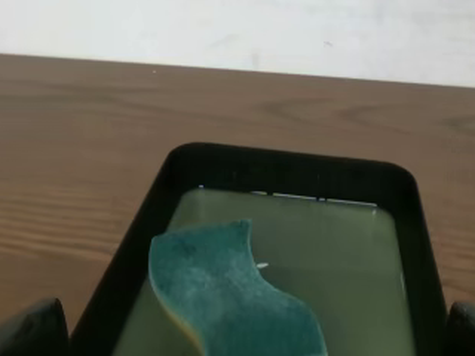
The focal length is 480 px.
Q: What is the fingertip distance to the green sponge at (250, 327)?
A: 171 millimeters
